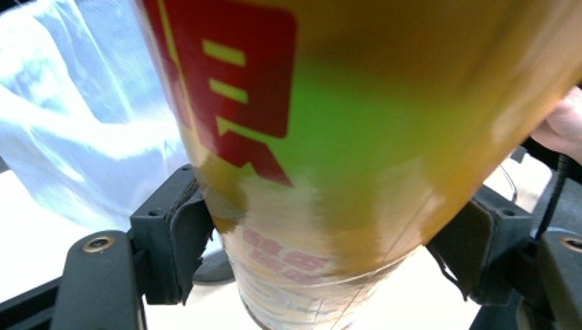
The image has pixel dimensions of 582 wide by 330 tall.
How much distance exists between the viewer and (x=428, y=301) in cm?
37.1

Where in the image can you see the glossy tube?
[330,158]

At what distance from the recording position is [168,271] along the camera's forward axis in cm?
7.4

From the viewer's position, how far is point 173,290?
0.075 meters

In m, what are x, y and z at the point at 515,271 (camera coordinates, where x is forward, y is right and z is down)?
(0.072, 0.054, 0.026)

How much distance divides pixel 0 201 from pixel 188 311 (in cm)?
33.4

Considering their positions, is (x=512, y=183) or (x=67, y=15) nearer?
(x=67, y=15)

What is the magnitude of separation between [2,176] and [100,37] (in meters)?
0.369

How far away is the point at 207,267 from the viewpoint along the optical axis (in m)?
0.346

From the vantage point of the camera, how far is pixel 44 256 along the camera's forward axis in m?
0.384

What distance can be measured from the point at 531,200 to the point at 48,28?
0.644 meters

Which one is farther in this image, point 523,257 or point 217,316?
point 217,316

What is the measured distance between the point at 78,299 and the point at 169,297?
2.7 centimetres

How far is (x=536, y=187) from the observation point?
0.490 m

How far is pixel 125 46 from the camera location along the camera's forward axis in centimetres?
26.8

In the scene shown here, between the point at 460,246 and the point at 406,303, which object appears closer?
the point at 460,246

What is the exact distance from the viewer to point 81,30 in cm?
24.7

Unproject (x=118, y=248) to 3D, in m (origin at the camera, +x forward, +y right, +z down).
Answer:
(0.064, -0.037, 0.018)
